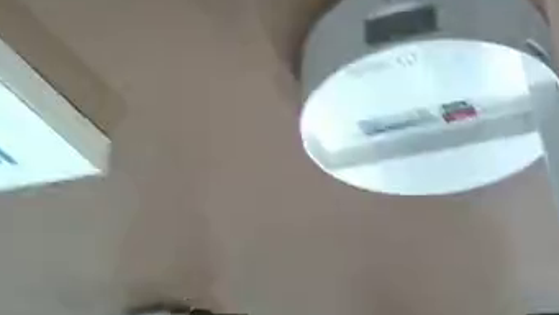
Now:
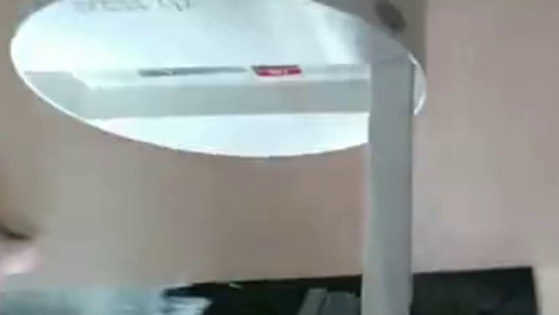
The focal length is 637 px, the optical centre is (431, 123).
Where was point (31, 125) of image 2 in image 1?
[252, 219]
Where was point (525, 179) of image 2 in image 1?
out of view
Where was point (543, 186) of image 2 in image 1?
out of view
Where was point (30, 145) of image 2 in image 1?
[246, 236]
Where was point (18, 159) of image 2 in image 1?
[233, 251]
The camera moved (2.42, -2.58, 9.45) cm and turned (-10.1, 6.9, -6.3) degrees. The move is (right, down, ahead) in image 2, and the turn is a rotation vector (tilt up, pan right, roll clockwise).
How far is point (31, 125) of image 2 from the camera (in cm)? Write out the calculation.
In image 1: (252, 219)
Lens distortion: small
Without the rotation = (252, 219) rotated by (10.1, -6.9, 6.3) degrees = (164, 83)
Shift in x = 164 - 31 = 133 px
Pixels from centre = 164 - 431 = -267 px
Depth = (focal length · move right - pixels from centre · move ahead) / shift = (637 · 2.42 - (-267) · 9.45) / 133 = (1541.54 - (-2523.15)) / 133 = 4064.69 / 133 = 30.6 cm
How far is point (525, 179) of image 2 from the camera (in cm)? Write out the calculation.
In image 1: out of view, so can't triangulate
Estimated depth ≈ 41.0 cm
